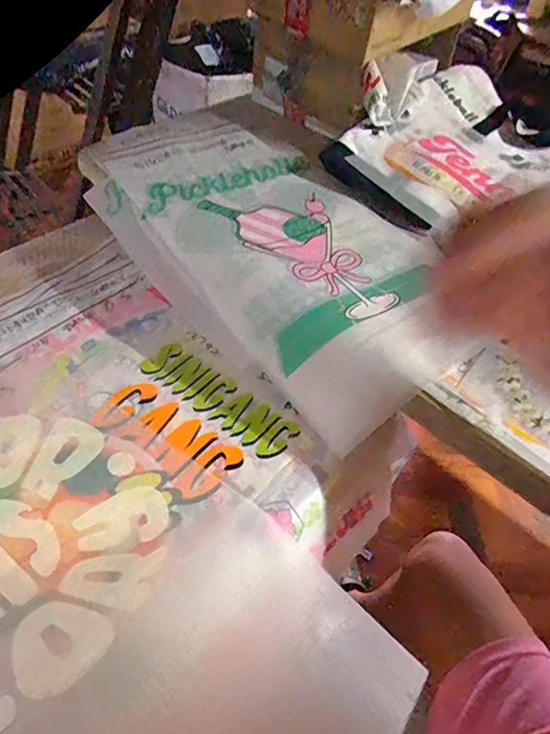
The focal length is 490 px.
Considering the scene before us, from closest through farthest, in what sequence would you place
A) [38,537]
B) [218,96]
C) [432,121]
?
1. [38,537]
2. [432,121]
3. [218,96]

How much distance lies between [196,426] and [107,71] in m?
0.73

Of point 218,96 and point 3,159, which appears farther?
point 218,96

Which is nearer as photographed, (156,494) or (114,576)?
(114,576)

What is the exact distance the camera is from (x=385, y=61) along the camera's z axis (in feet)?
2.63

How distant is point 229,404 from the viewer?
595mm

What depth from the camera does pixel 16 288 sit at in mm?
732

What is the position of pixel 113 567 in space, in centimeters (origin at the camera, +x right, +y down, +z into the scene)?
(-15.0, 18.5, 44.9)

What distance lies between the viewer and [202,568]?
454mm

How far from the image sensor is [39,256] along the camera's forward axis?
78.4 cm

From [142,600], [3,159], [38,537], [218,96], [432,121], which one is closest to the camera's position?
[142,600]

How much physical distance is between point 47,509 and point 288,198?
0.53 meters

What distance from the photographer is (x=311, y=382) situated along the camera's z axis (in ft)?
1.81

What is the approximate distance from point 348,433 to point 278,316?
0.16 metres

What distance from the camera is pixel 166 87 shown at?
2285 mm

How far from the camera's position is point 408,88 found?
81.0cm

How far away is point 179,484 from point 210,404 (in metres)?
0.11

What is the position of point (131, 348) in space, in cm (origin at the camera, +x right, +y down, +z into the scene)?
(-19.3, -2.4, 65.3)

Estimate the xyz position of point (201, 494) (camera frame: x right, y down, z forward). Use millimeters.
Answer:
(-78, 135, 515)

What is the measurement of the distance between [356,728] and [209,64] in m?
2.64

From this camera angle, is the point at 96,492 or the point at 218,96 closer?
the point at 96,492

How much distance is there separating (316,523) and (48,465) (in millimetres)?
298

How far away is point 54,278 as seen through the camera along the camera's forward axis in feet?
2.48
